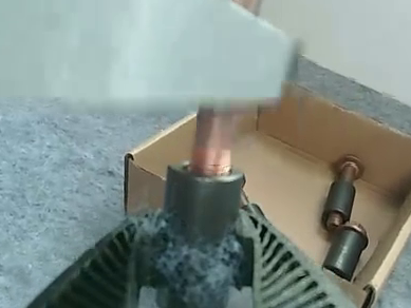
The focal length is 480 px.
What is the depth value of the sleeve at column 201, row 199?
10.4 cm.
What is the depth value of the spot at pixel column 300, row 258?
10.3 cm.
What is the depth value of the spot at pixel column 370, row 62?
48.9 cm.
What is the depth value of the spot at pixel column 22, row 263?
27.1 cm.
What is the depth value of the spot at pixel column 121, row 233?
11.1 cm.
